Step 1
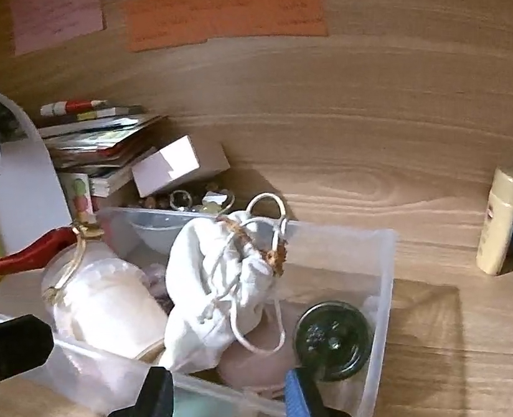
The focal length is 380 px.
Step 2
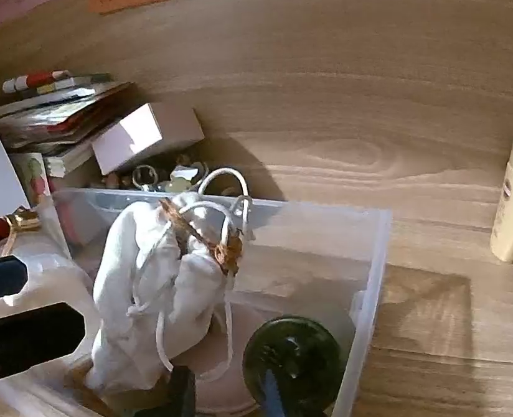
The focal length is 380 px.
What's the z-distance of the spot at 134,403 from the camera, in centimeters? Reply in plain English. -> It's 15.4 centimetres away.
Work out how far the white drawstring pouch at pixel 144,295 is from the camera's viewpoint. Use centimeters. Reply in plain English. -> 14.2 centimetres or so.
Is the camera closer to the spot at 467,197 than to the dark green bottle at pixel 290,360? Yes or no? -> No.
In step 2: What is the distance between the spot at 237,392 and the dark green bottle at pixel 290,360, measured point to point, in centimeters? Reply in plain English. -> Estimated: 5.4 centimetres.
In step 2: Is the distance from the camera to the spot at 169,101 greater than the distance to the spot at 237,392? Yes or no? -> Yes.
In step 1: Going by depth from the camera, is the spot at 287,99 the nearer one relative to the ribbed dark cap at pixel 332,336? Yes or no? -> No.
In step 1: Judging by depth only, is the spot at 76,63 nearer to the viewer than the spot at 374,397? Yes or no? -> No.
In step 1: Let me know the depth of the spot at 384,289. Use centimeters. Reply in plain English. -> Roughly 20.0 centimetres.
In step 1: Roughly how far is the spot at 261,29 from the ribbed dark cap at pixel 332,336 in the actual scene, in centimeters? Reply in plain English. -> About 29.4 centimetres.
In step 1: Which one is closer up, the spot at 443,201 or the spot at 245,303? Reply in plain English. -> The spot at 245,303, by the look of it.
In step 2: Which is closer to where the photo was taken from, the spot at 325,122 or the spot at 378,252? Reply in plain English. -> That would be the spot at 378,252.
